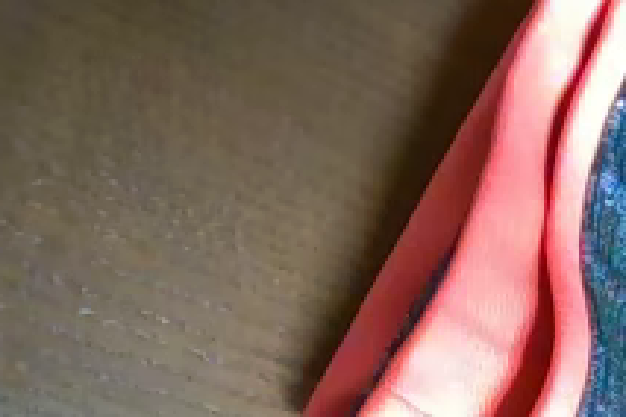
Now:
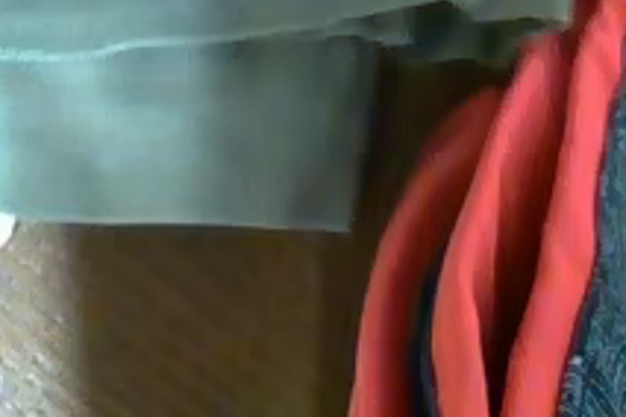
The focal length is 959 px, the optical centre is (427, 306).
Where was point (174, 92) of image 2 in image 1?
out of view
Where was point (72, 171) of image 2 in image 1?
out of view
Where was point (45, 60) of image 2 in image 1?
out of view
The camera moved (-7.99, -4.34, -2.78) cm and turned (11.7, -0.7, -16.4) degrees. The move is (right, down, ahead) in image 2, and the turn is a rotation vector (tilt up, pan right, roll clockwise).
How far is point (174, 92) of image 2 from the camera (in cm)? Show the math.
Match in image 1: out of view, so can't triangulate
Depth ≈ 14.8 cm
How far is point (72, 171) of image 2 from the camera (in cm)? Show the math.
Match in image 1: out of view, so can't triangulate
Depth ≈ 14.3 cm
